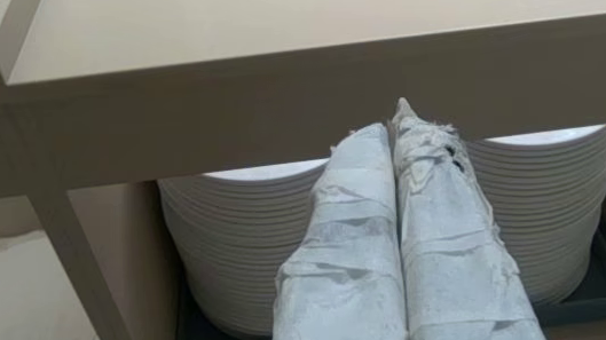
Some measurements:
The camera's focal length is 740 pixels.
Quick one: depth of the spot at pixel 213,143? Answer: about 51.5 centimeters
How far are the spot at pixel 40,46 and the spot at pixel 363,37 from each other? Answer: about 21.7 centimeters
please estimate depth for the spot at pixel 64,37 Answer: about 50.5 centimeters
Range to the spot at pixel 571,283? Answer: about 84.2 centimeters
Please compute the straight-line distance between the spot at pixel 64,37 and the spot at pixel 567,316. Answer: about 62.5 centimeters
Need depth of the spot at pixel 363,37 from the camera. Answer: about 46.7 centimeters
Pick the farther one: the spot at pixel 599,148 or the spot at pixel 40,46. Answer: the spot at pixel 599,148
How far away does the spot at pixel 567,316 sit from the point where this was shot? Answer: about 83.2 centimeters
